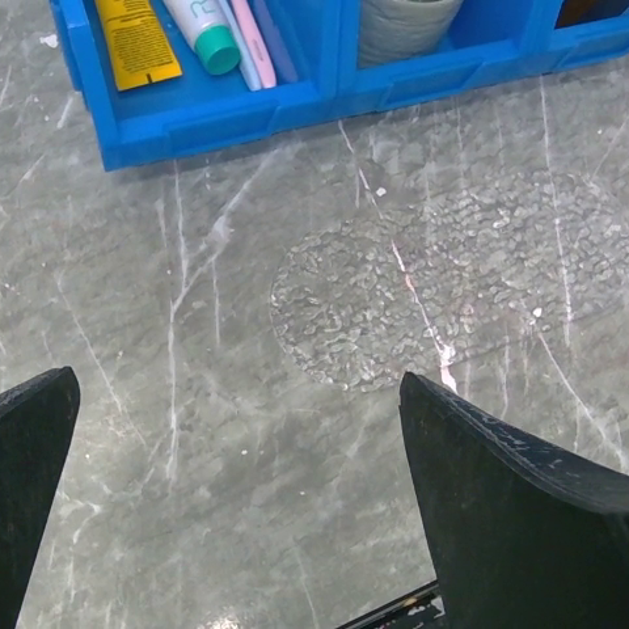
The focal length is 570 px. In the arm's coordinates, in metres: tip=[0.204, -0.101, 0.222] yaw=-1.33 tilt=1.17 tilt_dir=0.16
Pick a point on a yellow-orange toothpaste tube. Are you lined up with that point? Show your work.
Yellow-orange toothpaste tube: at (135, 26)
Going straight down, the gripper lands at: (191, 437)
Offset right in the image ~ -0.051 m
Offset up in the image ~ 0.277 m
Image right, in the arm's axes = (cos(yaw), sin(yaw)) = (cos(-1.33), sin(-1.33)) = (0.238, -0.971)
Image up, in the arm's axes = (-sin(yaw), cos(yaw)) = (0.971, 0.238)
Move = offset right * image right + offset up * image up = -0.051 * (0.238, -0.971) + 0.277 * (0.971, 0.238) = (0.257, 0.115) m
Goal = tip + move = (0.204, -0.101) + (0.257, 0.115) = (0.461, 0.014) m
Distance to move = sqrt(0.257**2 + 0.115**2) = 0.282 m
Lined up (within 0.02 m)? 0.282 >= 0.02, so no
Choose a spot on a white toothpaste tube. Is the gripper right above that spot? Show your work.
White toothpaste tube: at (203, 29)
Going straight down, the gripper lands at: (191, 437)
Offset right in the image ~ -0.005 m, ignoring height (the point only appears right of the landing spot because of the viewpoint)
Offset up in the image ~ 0.270 m
Image right, in the arm's axes = (cos(yaw), sin(yaw)) = (cos(-1.33), sin(-1.33)) = (0.238, -0.971)
Image up, in the arm's axes = (-sin(yaw), cos(yaw)) = (0.971, 0.238)
Move = offset right * image right + offset up * image up = -0.005 * (0.238, -0.971) + 0.270 * (0.971, 0.238) = (0.261, 0.069) m
Goal = tip + move = (0.204, -0.101) + (0.261, 0.069) = (0.465, -0.032) m
Distance to move = sqrt(0.261**2 + 0.069**2) = 0.270 m
Lined up (within 0.02 m)? 0.270 >= 0.02, so no
